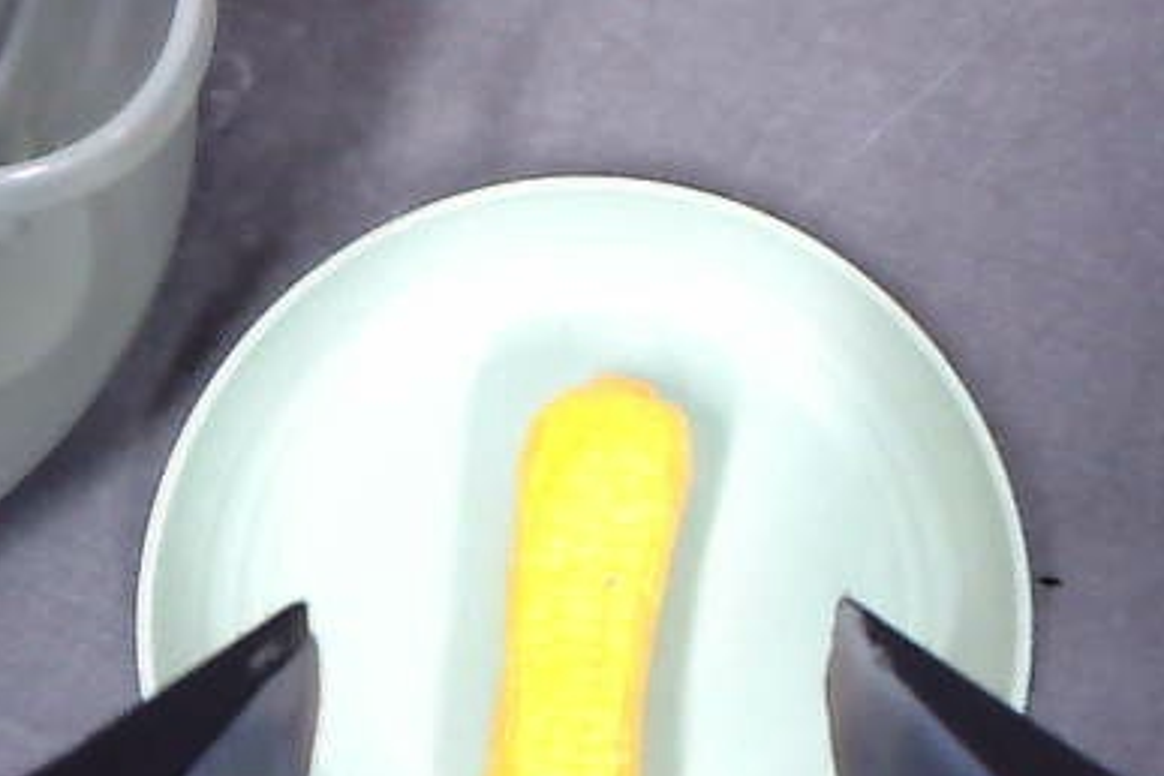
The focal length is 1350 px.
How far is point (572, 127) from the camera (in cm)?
36.1
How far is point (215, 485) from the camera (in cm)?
31.5
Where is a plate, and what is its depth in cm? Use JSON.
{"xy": [335, 482], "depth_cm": 32.8}
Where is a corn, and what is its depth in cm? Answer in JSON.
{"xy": [609, 452], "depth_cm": 29.4}
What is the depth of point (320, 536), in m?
0.325
